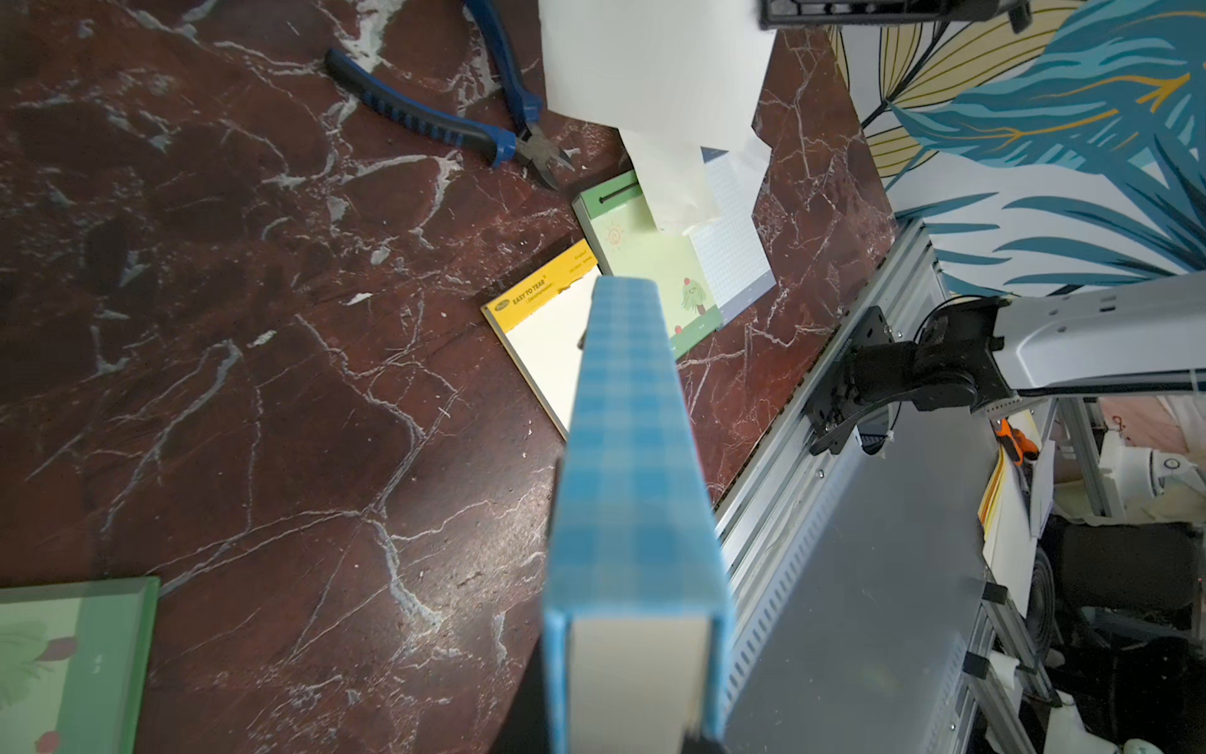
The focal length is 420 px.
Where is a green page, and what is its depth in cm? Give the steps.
Location: (634, 249)
Opposite edges: (591, 189), (710, 332)
Span in pixels = √((710 - 591)² + (332 - 189)²) = 186 px
True span ≈ 15.3 cm
Depth = focal length × true span / span in pixels = 420 × 15.3 / 186 = 34.5 cm
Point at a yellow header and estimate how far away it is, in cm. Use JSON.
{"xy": [512, 307], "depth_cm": 28.0}
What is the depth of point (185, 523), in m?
0.203
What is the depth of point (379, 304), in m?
0.252
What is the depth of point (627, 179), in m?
0.333
